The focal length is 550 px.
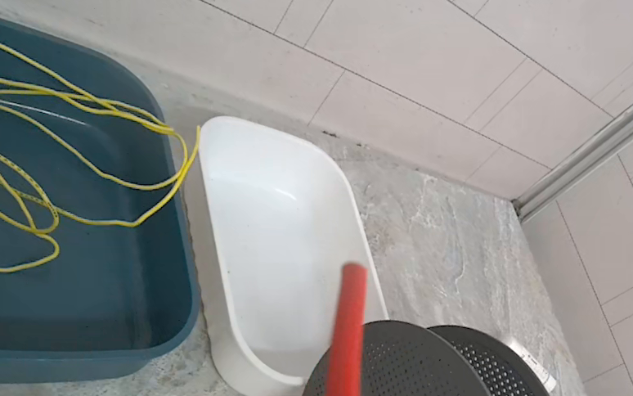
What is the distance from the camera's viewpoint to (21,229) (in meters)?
0.40

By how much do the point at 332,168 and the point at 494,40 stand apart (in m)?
0.28

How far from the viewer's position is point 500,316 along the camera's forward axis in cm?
73.5

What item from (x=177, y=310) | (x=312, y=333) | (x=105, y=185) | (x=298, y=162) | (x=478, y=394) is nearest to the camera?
(x=478, y=394)

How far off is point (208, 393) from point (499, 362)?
0.758 feet

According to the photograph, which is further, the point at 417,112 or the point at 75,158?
the point at 417,112

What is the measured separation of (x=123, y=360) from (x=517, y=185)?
2.573ft

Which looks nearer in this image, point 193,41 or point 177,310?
point 177,310

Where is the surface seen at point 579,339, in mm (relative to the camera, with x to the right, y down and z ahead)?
(446, 221, 856)

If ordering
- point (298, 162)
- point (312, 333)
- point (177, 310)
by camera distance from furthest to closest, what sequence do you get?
1. point (298, 162)
2. point (312, 333)
3. point (177, 310)

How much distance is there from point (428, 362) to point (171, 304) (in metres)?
0.20

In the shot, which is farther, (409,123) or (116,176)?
(409,123)

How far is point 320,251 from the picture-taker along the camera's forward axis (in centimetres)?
58.4

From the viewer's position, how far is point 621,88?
0.82 metres

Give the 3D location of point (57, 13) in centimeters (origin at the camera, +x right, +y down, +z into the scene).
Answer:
(-22.8, -14.5, 58.7)

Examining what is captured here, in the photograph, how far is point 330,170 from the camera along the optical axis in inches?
23.27

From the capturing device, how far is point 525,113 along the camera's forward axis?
0.82 metres

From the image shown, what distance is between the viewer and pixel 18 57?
1.506ft

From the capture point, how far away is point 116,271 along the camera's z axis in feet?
1.48

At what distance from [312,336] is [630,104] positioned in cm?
65.2

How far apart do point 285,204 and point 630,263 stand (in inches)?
22.76

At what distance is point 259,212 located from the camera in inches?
22.78

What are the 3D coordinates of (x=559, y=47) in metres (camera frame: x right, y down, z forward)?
(0.319, -0.177, 0.739)
